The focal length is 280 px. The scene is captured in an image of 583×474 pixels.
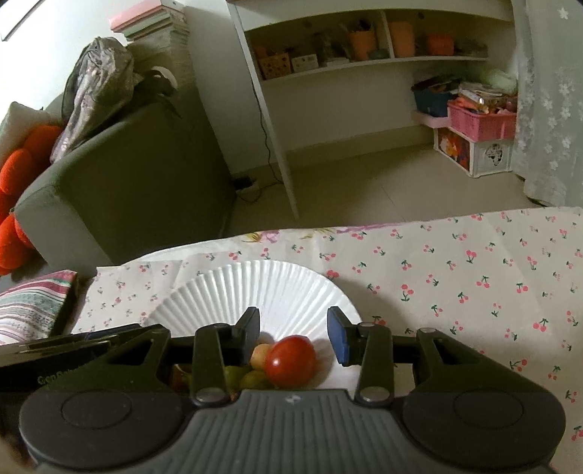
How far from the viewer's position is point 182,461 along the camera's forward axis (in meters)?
0.033

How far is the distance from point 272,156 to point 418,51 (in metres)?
0.756

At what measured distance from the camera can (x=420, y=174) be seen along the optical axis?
1.003 metres

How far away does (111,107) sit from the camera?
0.472 m

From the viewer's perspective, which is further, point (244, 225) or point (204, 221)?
point (244, 225)

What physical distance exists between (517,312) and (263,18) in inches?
30.73

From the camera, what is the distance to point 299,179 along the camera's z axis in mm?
1184

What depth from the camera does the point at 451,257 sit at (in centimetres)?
25.5

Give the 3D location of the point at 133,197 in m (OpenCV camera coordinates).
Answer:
(-0.299, -0.077, 0.464)

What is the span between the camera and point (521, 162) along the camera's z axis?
2.386 feet

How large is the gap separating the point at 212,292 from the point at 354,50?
1.004m

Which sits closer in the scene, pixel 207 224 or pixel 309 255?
pixel 309 255

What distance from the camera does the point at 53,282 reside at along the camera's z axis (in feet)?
1.114

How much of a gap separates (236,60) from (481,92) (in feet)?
2.990

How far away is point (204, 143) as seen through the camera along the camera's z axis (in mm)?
873

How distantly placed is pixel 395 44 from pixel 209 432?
1.120m

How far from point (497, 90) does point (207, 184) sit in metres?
1.096

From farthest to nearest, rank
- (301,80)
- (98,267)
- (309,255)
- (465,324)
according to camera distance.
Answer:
(301,80)
(98,267)
(309,255)
(465,324)

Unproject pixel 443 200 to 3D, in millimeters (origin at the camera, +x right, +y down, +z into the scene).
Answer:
(525, -132, 858)

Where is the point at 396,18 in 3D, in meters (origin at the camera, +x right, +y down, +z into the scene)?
(0.392, -0.828, 0.754)

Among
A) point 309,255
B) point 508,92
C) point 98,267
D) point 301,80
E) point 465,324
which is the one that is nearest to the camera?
point 465,324

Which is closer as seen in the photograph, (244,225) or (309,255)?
(309,255)

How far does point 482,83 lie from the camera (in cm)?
77.2
